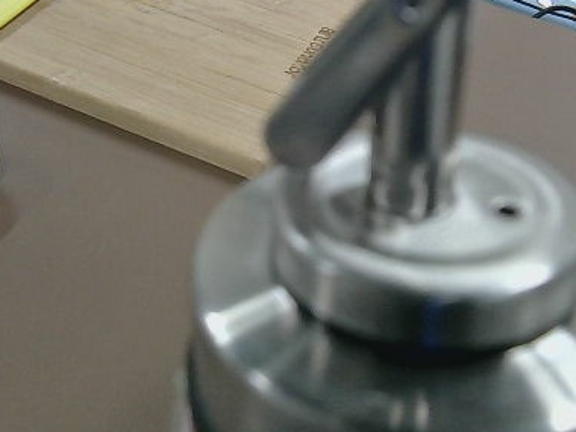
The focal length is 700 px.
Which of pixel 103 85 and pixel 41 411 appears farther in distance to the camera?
pixel 103 85

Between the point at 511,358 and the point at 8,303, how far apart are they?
26.5 centimetres

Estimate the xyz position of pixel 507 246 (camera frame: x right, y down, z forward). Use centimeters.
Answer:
(4.7, 0.6, 15.0)

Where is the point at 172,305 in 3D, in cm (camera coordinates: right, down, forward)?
(-5.7, 4.4, 35.2)

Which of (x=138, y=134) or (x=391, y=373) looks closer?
(x=391, y=373)

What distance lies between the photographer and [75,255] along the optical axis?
0.368 meters

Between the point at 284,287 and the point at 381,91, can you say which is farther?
the point at 284,287

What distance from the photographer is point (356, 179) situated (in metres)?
0.165

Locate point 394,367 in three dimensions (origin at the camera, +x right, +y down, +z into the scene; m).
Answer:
(0.022, 0.032, 0.149)

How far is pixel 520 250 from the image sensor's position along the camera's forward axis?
0.149m

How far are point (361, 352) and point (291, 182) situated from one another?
44mm

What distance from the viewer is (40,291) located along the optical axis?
0.352 m

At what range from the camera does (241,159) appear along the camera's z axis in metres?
0.409

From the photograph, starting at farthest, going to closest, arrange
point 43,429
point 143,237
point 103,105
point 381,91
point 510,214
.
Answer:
point 103,105 → point 143,237 → point 43,429 → point 510,214 → point 381,91

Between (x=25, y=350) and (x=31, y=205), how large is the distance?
9.2 cm

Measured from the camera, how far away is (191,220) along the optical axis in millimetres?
391

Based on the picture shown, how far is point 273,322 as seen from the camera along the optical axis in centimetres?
16.0

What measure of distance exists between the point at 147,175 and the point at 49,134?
0.230ft

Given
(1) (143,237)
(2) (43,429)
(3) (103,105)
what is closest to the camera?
(2) (43,429)

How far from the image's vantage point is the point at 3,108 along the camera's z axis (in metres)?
0.440

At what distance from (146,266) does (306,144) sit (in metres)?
0.241

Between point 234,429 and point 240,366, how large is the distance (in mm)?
17

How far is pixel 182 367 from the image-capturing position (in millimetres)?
329
